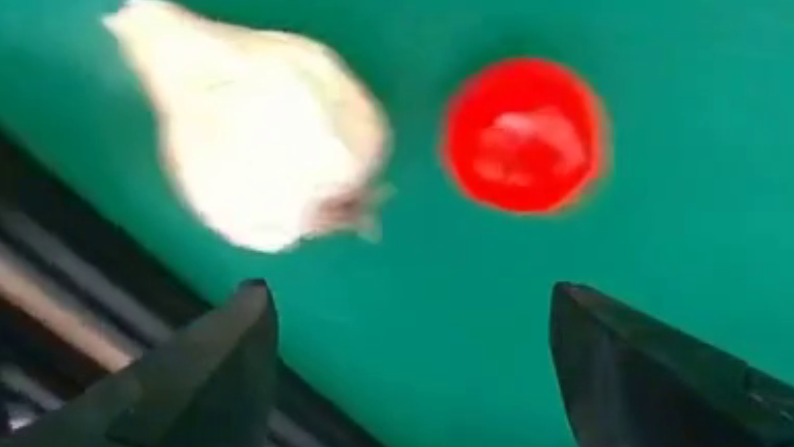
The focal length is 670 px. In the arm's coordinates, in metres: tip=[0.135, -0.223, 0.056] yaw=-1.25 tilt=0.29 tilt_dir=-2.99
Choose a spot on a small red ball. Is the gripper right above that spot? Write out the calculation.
Small red ball: pixel (520, 135)
Spot straight below the gripper: (411, 116)
Error right in the image ~ 0.020 m
Error up in the image ~ 0.010 m (measured parallel to the ground, though from here the point appears below the landing spot)
Image right, in the arm's axes = (cos(yaw), sin(yaw)) = (cos(-1.25), sin(-1.25)) = (0.315, -0.949)
Image up, in the arm's axes = (-sin(yaw), cos(yaw)) = (0.949, 0.315)
Move = error right * image right + error up * image up = 0.020 * (0.315, -0.949) + 0.010 * (0.949, 0.315) = (0.016, -0.016) m
Goal = tip + move = (0.135, -0.223) + (0.016, -0.016) = (0.151, -0.239) m
Distance to move = sqrt(0.016**2 + (-0.016)**2) = 0.023 m
Lined up (within 0.02 m)? 0.023 >= 0.02, so no
